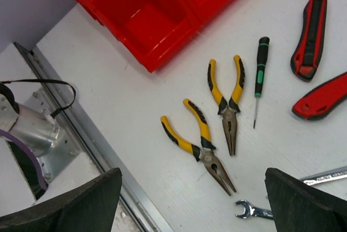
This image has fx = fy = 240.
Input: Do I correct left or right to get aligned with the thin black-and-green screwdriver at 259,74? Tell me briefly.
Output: Right, I think.
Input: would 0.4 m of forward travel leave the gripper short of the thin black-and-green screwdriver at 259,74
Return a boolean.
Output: False
